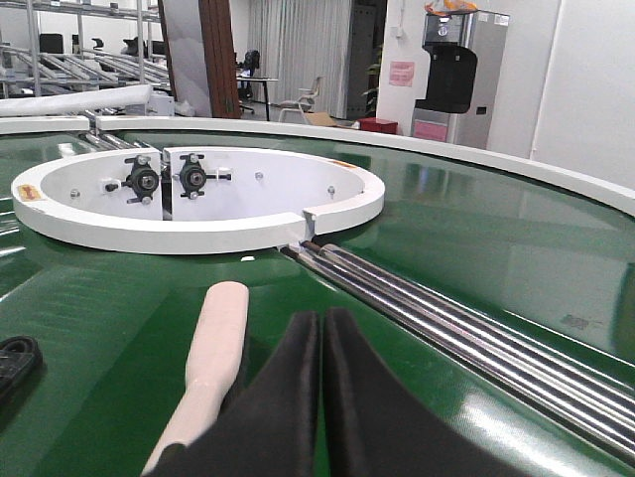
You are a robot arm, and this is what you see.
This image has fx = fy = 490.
Need the closer of the surface at 535,110 and the surface at 28,282 to the camera.
the surface at 28,282

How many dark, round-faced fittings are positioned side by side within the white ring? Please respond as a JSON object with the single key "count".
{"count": 2}

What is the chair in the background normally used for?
Sitting on

camera distance: the surface at 473,154 less than the surface at 410,239?
nope

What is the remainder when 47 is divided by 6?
Five

is the spot at 212,348 closer than 20 centimetres to the camera
nope

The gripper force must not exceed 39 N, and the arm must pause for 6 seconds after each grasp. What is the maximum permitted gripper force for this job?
39 N

Give the 3D distance separating the surface at 535,110 and the spot at 212,348.
336.8 centimetres

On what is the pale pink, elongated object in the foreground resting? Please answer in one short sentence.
The pale pink, elongated object is resting on the dark green surface.

